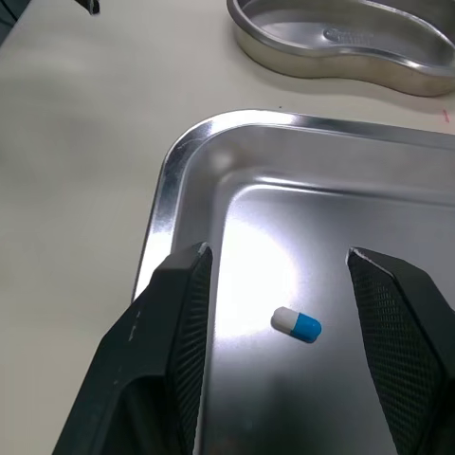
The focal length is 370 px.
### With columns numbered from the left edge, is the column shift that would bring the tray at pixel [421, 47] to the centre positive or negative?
negative

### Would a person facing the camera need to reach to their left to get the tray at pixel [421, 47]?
yes

